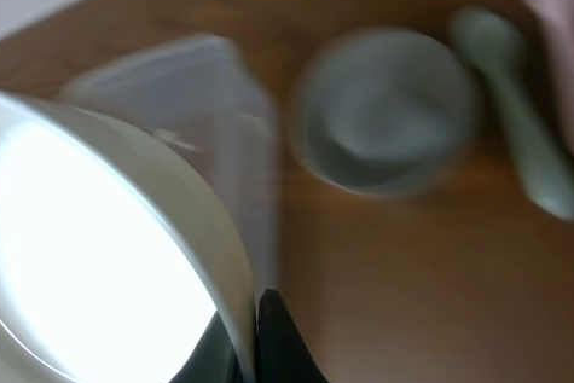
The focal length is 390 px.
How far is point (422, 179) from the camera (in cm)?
28.4
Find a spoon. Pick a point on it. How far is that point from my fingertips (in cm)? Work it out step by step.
Where the fingertips would meet: at (248, 322), depth: about 9.5 cm
Spoon: at (487, 39), depth: about 28.5 cm
Forward = object depth - fingertip depth = 28.5 - 9.5 = 19.0 cm
Right of the fingertips: about 17.5 cm
Down from the fingertips: about -13.7 cm
Straight-line distance = sqrt(forward^2 + right^2 + down^2) = sqrt(19.0^2 + 17.5^2 + (-13.7)^2) = 29.2 cm
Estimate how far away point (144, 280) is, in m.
0.109
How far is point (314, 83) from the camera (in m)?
0.341
